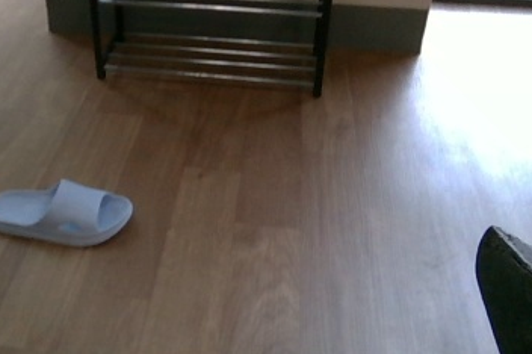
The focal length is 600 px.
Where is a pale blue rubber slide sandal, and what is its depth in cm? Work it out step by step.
Location: (73, 214)
Edge pixels: (54, 241), (65, 180)
Apparent size = sqrt((65 - 54)^2 + (241 - 180)^2) = 62 px
Real size ≈ 8.9 cm
Depth = focal length * real size / apparent size = 600 * 8.9 / 62 = 86.1 cm
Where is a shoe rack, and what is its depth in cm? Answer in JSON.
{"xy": [257, 61], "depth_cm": 134.1}
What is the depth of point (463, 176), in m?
0.994
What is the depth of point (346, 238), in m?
0.868
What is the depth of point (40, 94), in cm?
119.1
